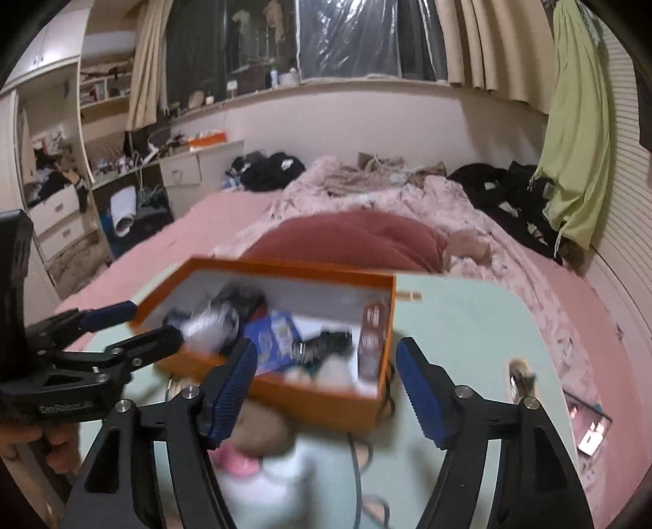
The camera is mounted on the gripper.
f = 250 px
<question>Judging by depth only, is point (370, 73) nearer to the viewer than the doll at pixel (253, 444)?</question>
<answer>no</answer>
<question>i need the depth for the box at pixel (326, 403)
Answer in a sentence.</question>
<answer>Looking through the camera, the box at pixel (326, 403) is about 13.6 centimeters away.</answer>
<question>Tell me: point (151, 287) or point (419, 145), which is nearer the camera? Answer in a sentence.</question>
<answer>When point (151, 287) and point (419, 145) are compared by distance to the camera, the closer is point (151, 287).</answer>
